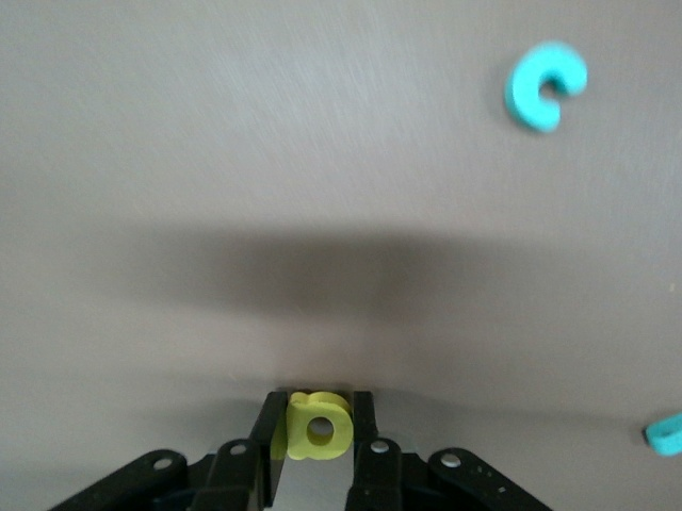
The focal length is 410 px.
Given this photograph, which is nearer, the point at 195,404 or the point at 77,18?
the point at 77,18

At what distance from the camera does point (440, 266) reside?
0.497ft

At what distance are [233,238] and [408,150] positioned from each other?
0.227ft

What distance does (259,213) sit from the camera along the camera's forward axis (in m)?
0.147

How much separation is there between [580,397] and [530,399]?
2.0 cm

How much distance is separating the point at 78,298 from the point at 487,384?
159mm

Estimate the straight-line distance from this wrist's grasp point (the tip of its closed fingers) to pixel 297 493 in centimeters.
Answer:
3.6

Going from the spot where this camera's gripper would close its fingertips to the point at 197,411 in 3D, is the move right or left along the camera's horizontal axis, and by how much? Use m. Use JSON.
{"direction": "left", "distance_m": 0.047}

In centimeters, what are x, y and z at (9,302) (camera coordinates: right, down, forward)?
(-12.4, 1.6, 15.2)

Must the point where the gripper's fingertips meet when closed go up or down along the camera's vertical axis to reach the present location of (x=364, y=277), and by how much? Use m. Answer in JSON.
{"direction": "up", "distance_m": 0.056}

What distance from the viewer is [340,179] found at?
0.476 feet

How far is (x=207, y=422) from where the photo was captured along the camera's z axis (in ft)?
0.533

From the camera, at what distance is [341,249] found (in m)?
0.150

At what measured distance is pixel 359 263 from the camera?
0.495 feet

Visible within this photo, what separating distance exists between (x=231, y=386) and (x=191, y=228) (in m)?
0.063

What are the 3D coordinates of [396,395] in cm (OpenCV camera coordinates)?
(2.1, 5.3, 16.1)

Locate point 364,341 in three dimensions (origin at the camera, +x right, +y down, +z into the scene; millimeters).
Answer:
(8, 31, 157)

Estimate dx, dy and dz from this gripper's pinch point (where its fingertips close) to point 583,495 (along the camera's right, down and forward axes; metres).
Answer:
(0.111, 0.037, 0.008)

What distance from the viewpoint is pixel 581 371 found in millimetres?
161

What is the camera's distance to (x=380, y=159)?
0.472ft

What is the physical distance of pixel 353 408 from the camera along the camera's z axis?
5.78 inches

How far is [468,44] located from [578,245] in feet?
0.267

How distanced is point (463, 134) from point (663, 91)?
70mm

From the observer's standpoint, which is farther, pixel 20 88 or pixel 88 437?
pixel 88 437
